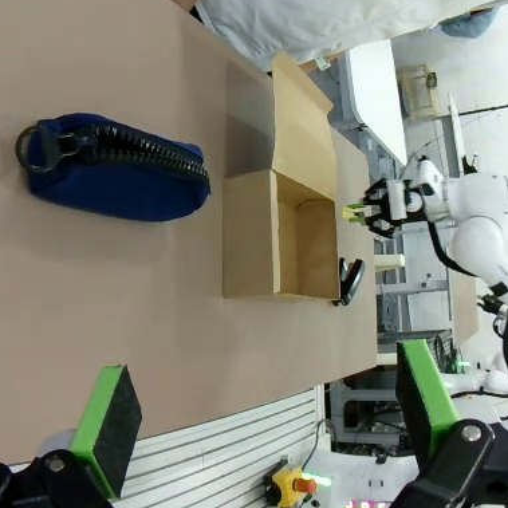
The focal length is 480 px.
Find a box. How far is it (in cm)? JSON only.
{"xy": [275, 208], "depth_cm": 68.9}
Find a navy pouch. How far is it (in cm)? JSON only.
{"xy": [93, 164], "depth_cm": 41.6}
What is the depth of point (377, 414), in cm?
278.5
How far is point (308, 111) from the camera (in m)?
0.82
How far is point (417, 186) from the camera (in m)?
0.90
